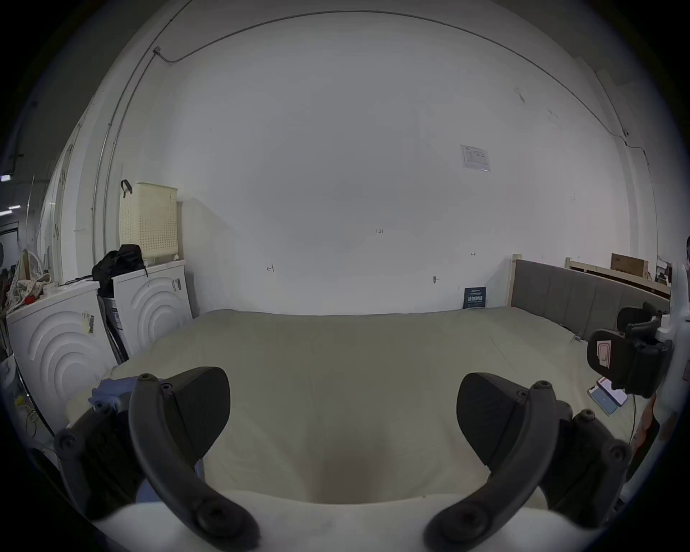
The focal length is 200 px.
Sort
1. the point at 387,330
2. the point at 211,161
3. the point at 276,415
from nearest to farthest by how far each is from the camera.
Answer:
1. the point at 276,415
2. the point at 387,330
3. the point at 211,161

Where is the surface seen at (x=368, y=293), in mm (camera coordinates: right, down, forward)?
(130, 95, 1162)

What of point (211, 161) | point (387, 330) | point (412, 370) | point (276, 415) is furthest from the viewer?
point (211, 161)

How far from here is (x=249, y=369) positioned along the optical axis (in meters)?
0.588

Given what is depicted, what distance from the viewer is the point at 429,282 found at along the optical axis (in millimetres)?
1147

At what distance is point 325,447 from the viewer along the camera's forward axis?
12.76 inches

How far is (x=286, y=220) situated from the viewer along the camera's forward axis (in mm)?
1101

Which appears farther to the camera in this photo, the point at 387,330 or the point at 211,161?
the point at 211,161

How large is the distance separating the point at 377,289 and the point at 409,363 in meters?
0.572

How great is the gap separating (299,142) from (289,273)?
30.75 inches

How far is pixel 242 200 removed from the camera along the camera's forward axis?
1084 mm

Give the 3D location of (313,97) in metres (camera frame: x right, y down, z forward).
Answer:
(-0.200, -1.121, 0.943)

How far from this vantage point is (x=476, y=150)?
0.984m

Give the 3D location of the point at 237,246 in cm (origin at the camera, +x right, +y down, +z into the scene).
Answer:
(-66.4, -18.6, 113.7)

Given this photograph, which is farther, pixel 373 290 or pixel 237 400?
pixel 373 290

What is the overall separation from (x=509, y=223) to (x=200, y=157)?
7.109 feet

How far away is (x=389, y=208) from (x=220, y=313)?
1185 mm

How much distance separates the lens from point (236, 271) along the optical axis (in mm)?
1165

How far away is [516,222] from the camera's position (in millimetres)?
1053

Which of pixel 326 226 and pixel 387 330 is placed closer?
pixel 387 330

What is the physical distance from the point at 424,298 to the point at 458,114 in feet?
4.169

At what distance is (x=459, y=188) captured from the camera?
104.2 cm

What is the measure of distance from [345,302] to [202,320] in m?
0.855
